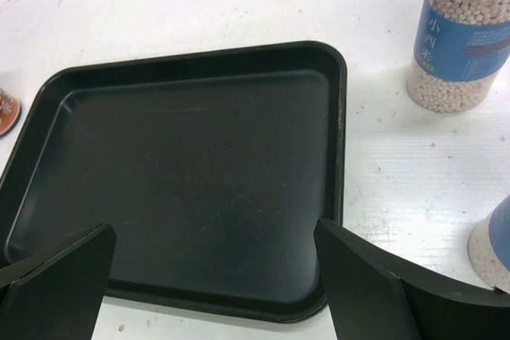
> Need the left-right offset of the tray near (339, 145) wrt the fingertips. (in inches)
right: 3.7 inches
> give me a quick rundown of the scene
An empty black rectangular tray with rounded corners sits on a white, slightly marked surface. To its right are a clear container of pale pellets with a blue label and part of another blue and pale one, and a reddish-brown round object is cut off at the left edge. Two dark gripper fingers reach in from the bottom.
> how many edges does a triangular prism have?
nine
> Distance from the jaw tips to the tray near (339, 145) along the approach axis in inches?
around 4.5 inches
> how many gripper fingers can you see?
two
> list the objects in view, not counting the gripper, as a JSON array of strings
["black tray", "container of pale pellets with blue label", "partly visible blue and pale container", "partly visible reddish-brown round object"]
